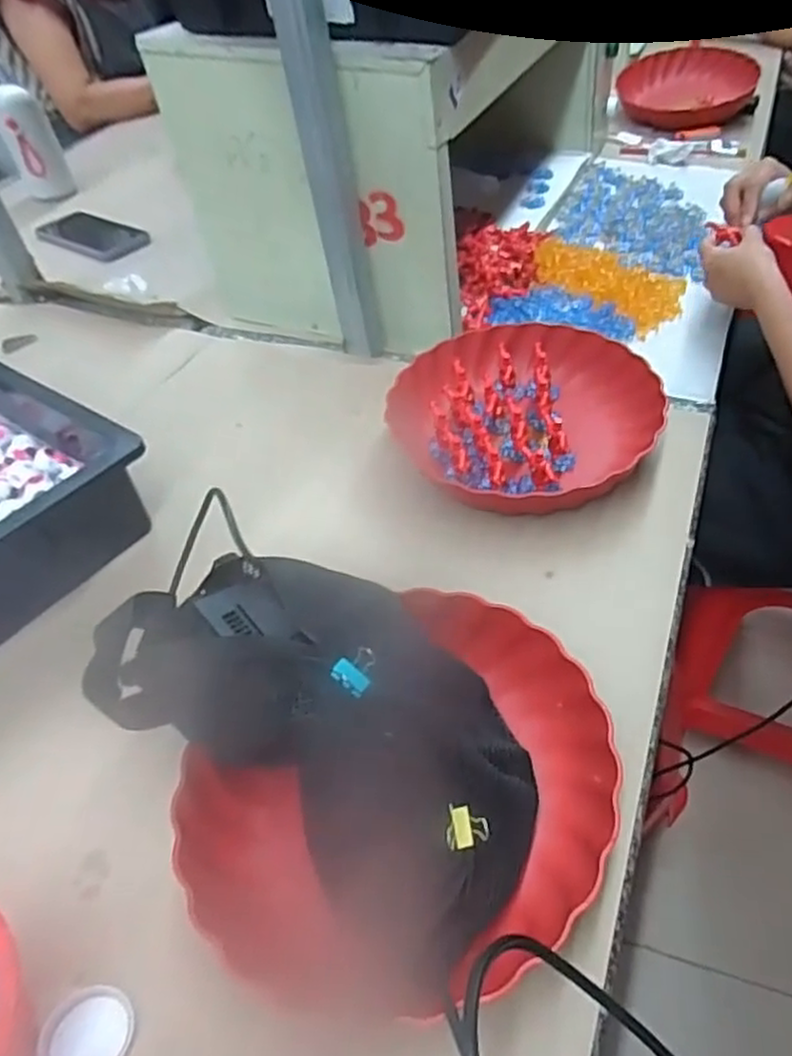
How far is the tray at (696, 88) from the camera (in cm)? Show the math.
Edges: (616, 93), (760, 75)
Actual span ~ 25.8 cm
Span in pixels = sqrt((760 - 616)**2 + (93 - 75)**2) = 145 px
Focal length ~ 710 px
Depth = focal length * actual span / span in pixels = 710 * 25.8 / 145 = 126.3 cm
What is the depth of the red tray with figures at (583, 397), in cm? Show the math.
Edges: (385, 418), (666, 418)
Actual span ~ 26.4 cm
Span in pixels = 666 - 385 = 281 px
Depth = focal length * actual span / span in pixels = 710 * 26.4 / 281 = 66.7 cm
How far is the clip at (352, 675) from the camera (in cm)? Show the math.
Edges: (371, 649), (338, 685)
Actual span ~ 2.5 cm
Span in pixels = sqrt((371 - 338)**2 + (685 - 649)**2) = 49 px
Depth = focal length * actual span / span in pixels = 710 * 2.5 / 49 = 36.2 cm
